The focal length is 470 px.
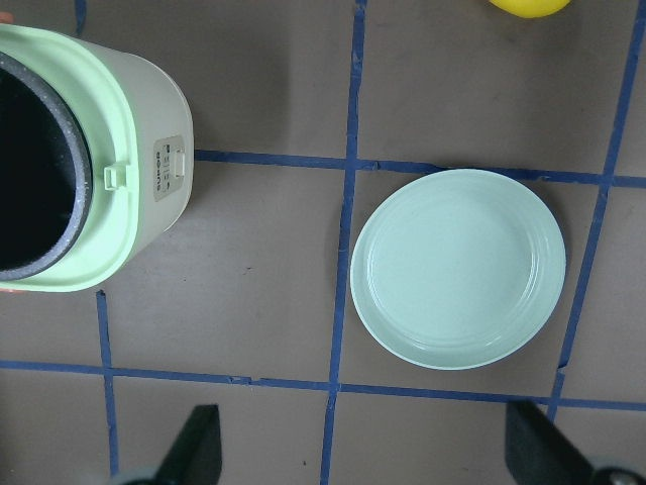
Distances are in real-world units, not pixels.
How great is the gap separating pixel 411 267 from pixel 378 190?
8.2cm

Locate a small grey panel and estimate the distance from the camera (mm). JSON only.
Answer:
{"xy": [167, 168], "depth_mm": 337}

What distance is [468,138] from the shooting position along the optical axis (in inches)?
16.77

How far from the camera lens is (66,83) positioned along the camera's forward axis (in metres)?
0.267

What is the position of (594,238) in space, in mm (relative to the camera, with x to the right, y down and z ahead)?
(255, 0, 449)

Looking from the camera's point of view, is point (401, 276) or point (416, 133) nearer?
point (416, 133)

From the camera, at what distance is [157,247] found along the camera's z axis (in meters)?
0.465

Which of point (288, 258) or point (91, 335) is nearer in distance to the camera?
point (288, 258)

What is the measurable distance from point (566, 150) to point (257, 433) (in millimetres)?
435

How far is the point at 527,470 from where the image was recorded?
0.131 m

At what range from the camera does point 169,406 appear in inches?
20.41

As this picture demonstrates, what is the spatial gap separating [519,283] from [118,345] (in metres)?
0.419

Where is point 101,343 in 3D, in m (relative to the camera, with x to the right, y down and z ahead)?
(-0.243, 0.111, 0.498)

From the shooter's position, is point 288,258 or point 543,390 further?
point 543,390

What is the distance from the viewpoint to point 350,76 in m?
0.414

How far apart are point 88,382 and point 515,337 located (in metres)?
0.457

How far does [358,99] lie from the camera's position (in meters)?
0.419

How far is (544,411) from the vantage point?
1.660 ft
